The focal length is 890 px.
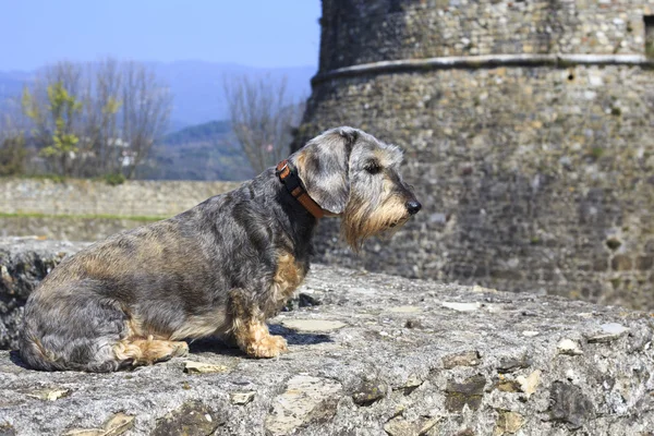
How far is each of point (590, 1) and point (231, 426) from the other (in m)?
11.4

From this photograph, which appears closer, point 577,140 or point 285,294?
point 285,294

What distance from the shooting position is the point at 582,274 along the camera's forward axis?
1314 cm

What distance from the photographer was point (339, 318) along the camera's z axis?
183 inches

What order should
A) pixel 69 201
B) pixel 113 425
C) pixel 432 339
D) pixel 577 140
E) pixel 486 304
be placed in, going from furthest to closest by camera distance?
pixel 69 201 > pixel 577 140 > pixel 486 304 > pixel 432 339 > pixel 113 425

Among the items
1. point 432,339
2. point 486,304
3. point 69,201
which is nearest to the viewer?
point 432,339

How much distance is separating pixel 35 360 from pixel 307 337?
127cm

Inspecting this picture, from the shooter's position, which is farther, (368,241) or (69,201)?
(69,201)

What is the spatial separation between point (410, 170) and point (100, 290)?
10915 millimetres

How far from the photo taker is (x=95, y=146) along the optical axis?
50.6 meters

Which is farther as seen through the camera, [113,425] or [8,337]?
[8,337]

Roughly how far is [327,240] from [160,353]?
1146 centimetres

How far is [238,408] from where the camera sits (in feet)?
10.5

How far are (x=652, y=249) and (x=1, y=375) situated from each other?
38.1 ft

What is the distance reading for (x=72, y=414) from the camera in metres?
2.87

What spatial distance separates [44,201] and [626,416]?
88.5ft

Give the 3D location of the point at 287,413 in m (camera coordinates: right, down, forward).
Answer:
(-0.15, 0.72, 3.28)

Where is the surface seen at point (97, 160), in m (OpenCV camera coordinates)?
(-12.80, -3.19, 49.78)

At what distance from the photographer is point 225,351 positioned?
12.8 feet

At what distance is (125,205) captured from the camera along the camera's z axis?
97.7ft

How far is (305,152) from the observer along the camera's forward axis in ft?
11.9

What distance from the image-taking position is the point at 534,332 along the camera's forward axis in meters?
4.33

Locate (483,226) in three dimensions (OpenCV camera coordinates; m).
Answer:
(2.40, 0.13, 13.70)
